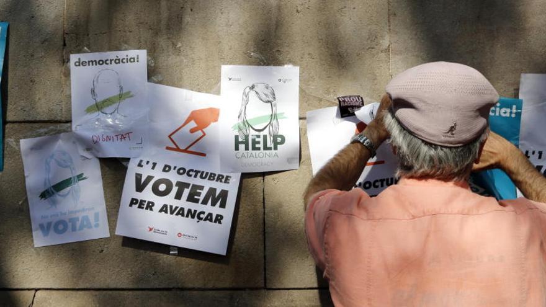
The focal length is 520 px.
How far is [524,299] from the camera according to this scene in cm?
118

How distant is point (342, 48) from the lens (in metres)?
2.10

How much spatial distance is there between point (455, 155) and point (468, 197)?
105mm

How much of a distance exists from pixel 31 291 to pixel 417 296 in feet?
5.56

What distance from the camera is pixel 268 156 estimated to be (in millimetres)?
2088

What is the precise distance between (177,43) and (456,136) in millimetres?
1261

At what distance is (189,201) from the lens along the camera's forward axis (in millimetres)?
2094

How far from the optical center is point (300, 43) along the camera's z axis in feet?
6.86

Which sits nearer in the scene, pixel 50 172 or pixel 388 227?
pixel 388 227

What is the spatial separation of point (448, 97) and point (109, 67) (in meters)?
1.39

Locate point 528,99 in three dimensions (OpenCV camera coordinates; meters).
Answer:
(1.03, -0.22, 2.08)

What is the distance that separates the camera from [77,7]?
6.97 feet

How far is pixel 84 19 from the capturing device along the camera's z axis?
212cm

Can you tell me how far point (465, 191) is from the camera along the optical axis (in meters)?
1.28

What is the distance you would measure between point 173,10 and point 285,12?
1.49 feet

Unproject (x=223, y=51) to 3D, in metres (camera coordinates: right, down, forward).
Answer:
(-0.20, -0.41, 2.10)

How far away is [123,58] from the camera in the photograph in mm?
2098

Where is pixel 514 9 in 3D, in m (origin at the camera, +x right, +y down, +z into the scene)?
(0.97, -0.58, 2.09)

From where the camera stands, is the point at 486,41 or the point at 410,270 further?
the point at 486,41

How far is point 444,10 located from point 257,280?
1.34 m

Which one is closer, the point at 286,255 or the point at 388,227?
the point at 388,227
